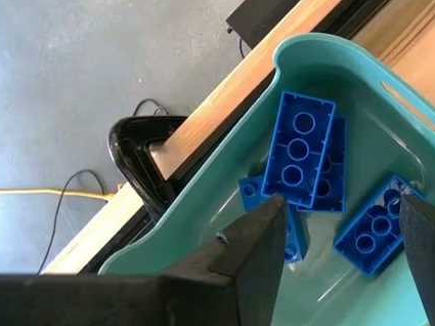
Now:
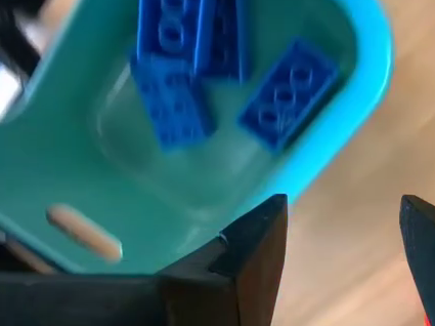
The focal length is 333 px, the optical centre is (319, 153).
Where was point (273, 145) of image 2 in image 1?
[367, 269]
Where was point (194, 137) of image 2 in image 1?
[292, 260]
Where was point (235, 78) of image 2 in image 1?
[338, 210]
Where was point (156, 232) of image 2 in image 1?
out of view
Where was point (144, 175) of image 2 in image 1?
hidden
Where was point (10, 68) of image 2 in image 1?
[143, 196]
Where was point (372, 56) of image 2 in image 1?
out of view
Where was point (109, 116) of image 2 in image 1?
[209, 234]
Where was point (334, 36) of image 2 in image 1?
[422, 171]
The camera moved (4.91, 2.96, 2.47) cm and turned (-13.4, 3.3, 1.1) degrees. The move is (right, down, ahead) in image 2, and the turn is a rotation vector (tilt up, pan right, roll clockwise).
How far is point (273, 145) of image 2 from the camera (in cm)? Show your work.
Match in image 1: (367, 269)
Lens distortion: small
With the camera's turn undone = (367, 269) rotated by (13.4, -3.3, -1.1) degrees = (347, 186)
Disparity in x = 347 - 273 = 74 px
Pixels from centre = 347 - 319 = 28 px
Depth = (focal length * move right - pixels from centre * move ahead) / disparity = (333 * 4.91 - 28 * 2.47) / 74 = (1635.03 - 69.16) / 74 = 1565.87 / 74 = 21.2 cm
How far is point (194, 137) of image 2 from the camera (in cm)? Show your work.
Match in image 1: (292, 260)
Lens distortion: small
With the camera's turn undone = (292, 260) rotated by (13.4, -3.3, -1.1) degrees = (275, 180)
Disparity in x = 275 - 194 = 81 px
Pixels from centre = 275 - 319 = -44 px
Depth = (focal length * move right - pixels from centre * move ahead) / disparity = (333 * 4.91 - (-44) * 2.47) / 81 = (1635.03 - (-108.68)) / 81 = 1743.71 / 81 = 21.5 cm
